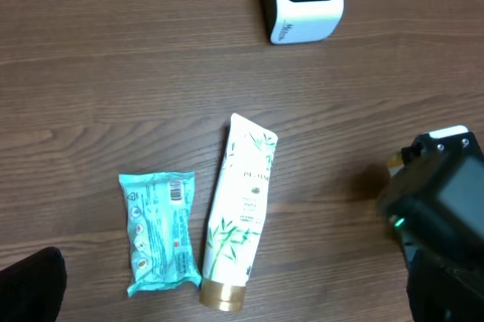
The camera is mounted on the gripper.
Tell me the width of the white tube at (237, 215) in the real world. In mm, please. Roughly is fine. ~60 mm
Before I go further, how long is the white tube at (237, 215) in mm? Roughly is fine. ~208 mm
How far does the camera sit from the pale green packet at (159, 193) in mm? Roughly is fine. ~365 mm
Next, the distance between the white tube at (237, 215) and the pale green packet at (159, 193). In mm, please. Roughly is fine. ~90 mm
